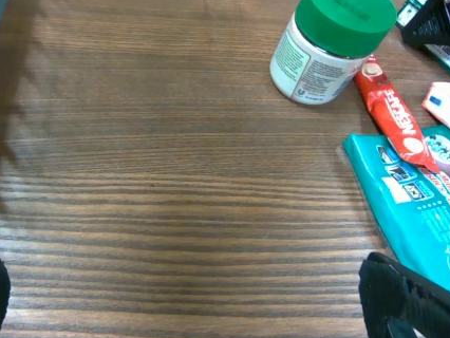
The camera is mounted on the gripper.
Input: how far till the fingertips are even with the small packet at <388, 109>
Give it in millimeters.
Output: 203 millimeters forward.
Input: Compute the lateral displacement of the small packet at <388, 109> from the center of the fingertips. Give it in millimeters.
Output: Best guess: 170 millimeters right.
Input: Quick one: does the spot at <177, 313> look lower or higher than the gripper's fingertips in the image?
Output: The spot at <177, 313> is lower in the image.
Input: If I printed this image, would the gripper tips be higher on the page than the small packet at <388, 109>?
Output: No.
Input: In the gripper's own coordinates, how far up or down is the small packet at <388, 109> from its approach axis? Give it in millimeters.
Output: Move the gripper 22 millimeters down.
